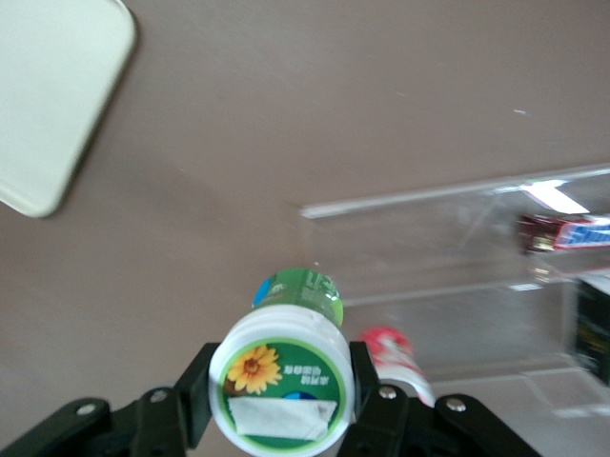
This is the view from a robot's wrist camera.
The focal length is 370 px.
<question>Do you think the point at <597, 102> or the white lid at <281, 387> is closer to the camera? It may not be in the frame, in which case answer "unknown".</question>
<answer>the white lid at <281, 387></answer>
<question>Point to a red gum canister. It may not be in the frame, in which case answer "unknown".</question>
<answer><393, 357></answer>
